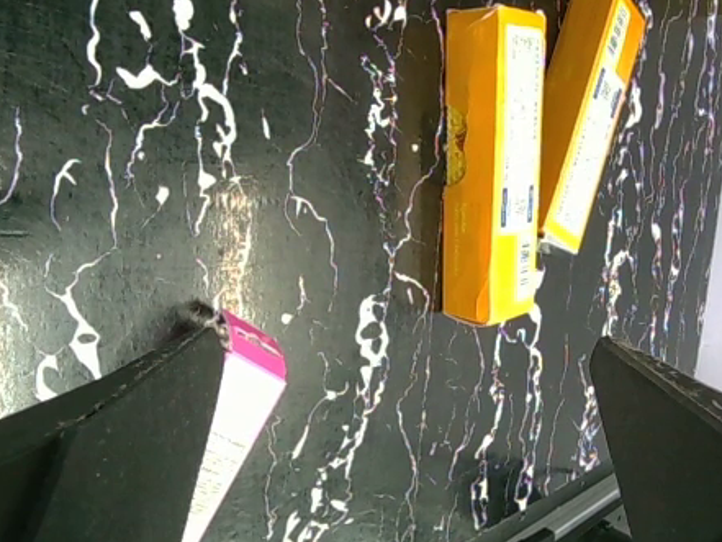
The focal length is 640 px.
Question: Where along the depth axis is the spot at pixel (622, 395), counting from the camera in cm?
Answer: 12.5 centimetres.

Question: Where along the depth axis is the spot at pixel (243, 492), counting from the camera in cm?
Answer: 33.1 centimetres.

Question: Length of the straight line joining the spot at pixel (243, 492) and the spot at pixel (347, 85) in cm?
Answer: 21.6 centimetres.

